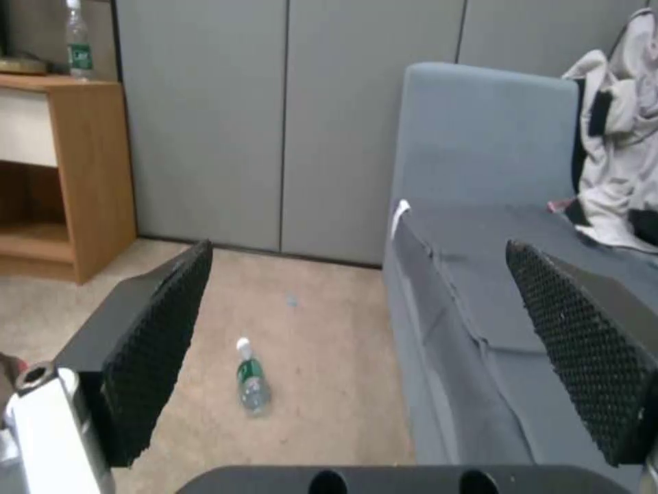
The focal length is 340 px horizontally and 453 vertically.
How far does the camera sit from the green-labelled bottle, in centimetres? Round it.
74 cm
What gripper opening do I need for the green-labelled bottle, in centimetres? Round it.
6 cm
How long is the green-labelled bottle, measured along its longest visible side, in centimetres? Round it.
18 cm
